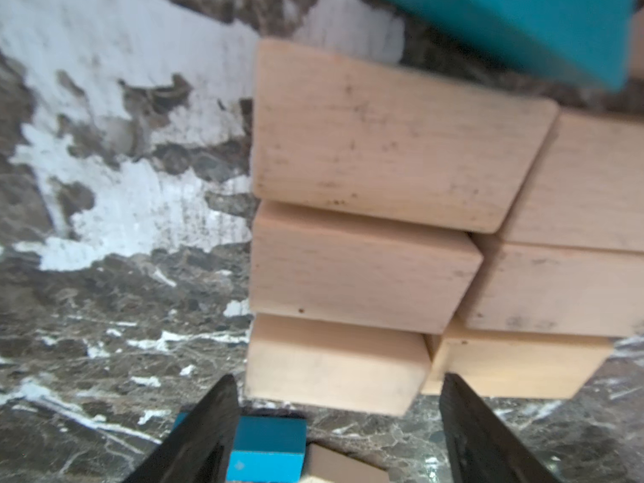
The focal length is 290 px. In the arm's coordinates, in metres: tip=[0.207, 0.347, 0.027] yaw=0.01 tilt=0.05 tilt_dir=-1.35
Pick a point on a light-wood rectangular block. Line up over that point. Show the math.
Light-wood rectangular block: at (634, 184)
Spot straight below the gripper: (340, 340)
Gap right in the image ≈ 0.069 m
Gap up in the image ≈ 0.067 m
Image right, in the arm's axes = (cos(yaw), sin(yaw)) = (cos(0.01), sin(0.01)) = (1.000, 0.010)
Image up, in the arm's axes = (-sin(yaw), cos(yaw)) = (-0.010, 1.000)
Move = gap right · image right + gap up · image up = 0.069 · (1.000, 0.010) + 0.067 · (-0.010, 1.000) = (0.068, 0.068) m
New position = tip + move = (0.207, 0.347) + (0.068, 0.068) = (0.275, 0.415) m
Length of the move = √(0.068² + 0.068²) = 0.096 m
Lined up before the move (within 0.02 m)? 0.096 ≥ 0.02, so no
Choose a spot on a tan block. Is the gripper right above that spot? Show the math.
Tan block: at (337, 267)
Spot straight below the gripper: (340, 340)
Gap right in the image ≈ -0.001 m
Gap up in the image ≈ 0.046 m
Image right, in the arm's axes = (cos(yaw), sin(yaw)) = (cos(0.01), sin(0.01)) = (1.000, 0.010)
Image up, in the arm's axes = (-sin(yaw), cos(yaw)) = (-0.010, 1.000)
Move = gap right · image right + gap up · image up = -0.001 · (1.000, 0.010) + 0.046 · (-0.010, 1.000) = (-0.001, 0.046) m
New position = tip + move = (0.207, 0.347) + (-0.001, 0.046) = (0.206, 0.393) m
Length of the move = √((-0.001)² + 0.046²) = 0.046 m
Lined up (within 0.02 m)? 0.046 ≥ 0.02, so no
